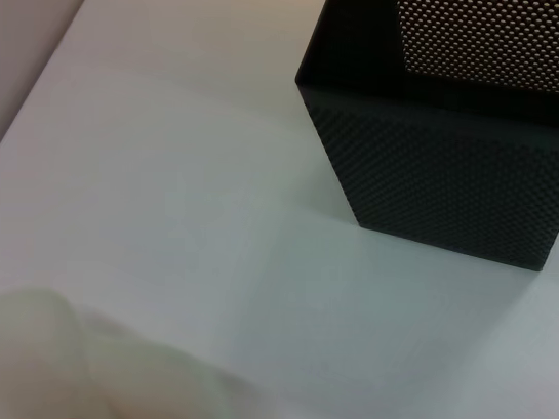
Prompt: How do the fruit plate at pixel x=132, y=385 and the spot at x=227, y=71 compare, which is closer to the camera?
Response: The fruit plate at pixel x=132, y=385.

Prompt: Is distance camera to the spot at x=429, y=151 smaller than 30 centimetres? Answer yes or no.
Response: Yes.

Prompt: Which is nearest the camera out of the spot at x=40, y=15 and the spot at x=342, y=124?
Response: The spot at x=342, y=124.

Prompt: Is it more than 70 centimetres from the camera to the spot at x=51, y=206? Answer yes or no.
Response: No.

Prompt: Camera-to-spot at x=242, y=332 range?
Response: 25.1 centimetres.

